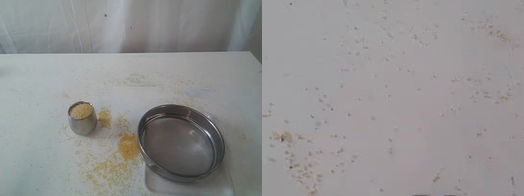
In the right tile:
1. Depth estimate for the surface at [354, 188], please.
about 28.5cm
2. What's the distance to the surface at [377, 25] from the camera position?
about 42.7cm
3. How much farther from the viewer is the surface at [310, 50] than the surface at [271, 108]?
about 5.8cm
